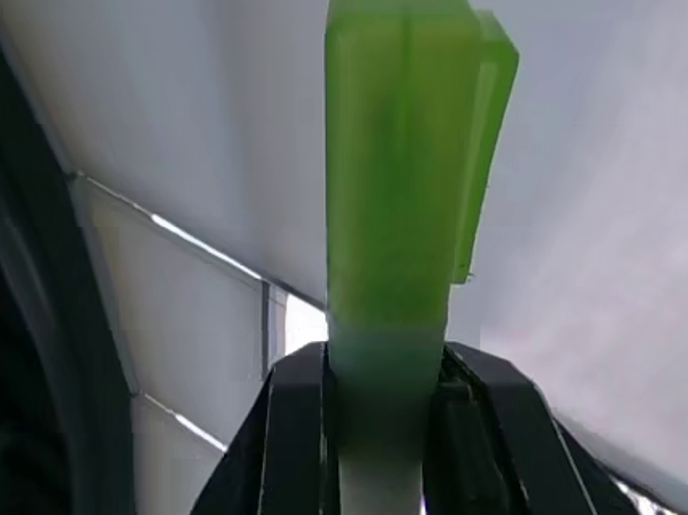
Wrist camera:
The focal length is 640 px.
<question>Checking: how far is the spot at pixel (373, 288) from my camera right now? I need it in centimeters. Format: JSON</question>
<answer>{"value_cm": 7.6}</answer>
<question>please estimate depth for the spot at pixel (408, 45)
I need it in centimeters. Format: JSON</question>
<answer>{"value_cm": 6.6}</answer>
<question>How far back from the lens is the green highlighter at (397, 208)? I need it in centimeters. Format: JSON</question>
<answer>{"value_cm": 7.2}</answer>
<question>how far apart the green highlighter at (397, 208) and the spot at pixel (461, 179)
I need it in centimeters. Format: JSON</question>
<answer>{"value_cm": 0.8}</answer>
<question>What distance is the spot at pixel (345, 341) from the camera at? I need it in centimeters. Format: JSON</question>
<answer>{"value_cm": 8.1}</answer>
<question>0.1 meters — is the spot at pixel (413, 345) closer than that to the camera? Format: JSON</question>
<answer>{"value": true}</answer>
